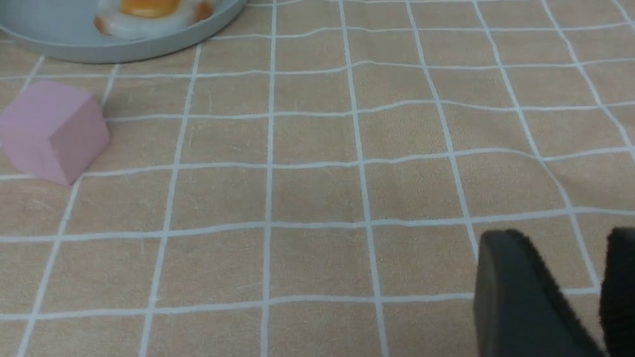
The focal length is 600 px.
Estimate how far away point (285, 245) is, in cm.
27.3
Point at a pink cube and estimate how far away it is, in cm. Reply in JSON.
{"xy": [51, 130], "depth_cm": 27.9}
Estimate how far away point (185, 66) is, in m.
0.37
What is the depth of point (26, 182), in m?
0.30
